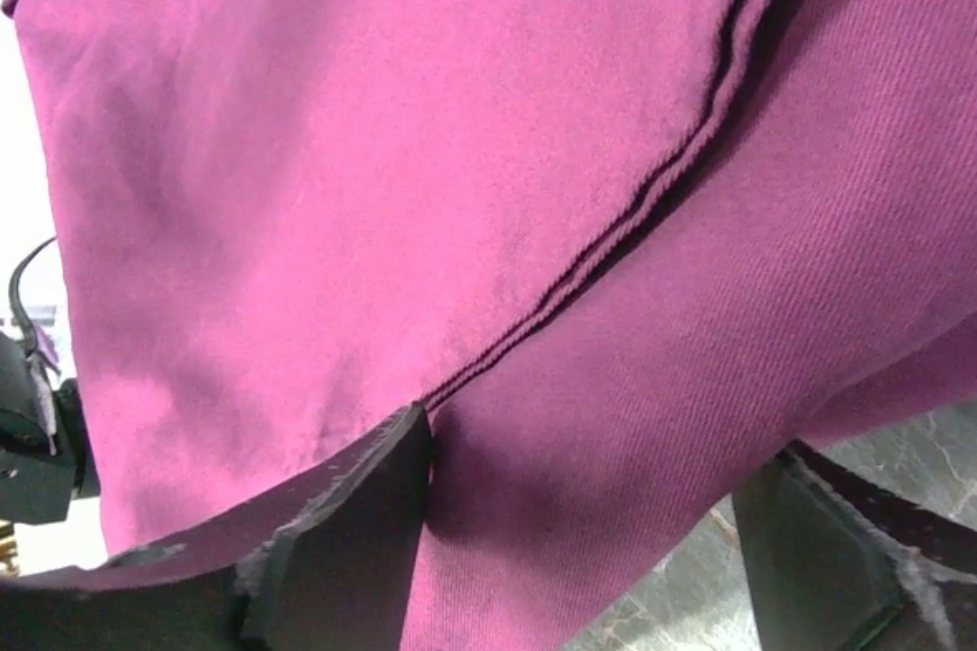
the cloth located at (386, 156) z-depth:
17 cm.
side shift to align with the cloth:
Left 5 cm.
